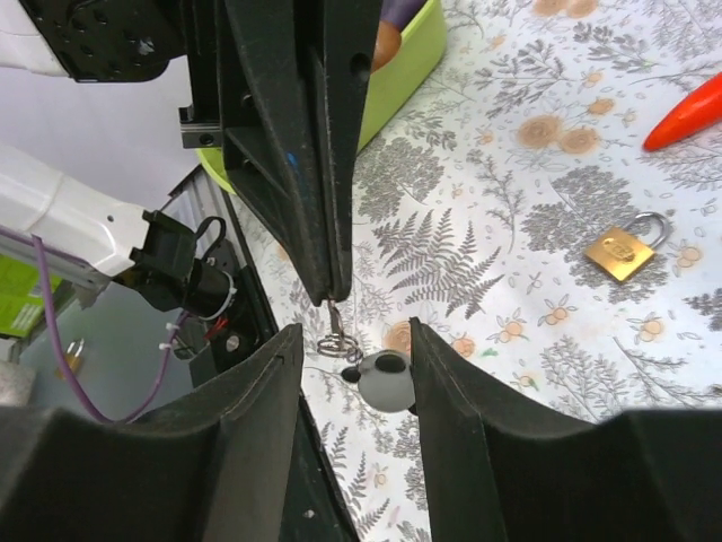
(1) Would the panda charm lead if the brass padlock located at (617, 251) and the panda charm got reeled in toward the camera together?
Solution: yes
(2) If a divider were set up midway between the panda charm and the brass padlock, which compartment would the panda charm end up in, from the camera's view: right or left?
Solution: left
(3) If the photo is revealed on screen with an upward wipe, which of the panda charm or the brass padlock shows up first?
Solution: the panda charm
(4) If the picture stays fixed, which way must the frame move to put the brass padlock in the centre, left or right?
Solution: right
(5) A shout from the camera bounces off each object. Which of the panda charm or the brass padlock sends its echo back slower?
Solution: the brass padlock
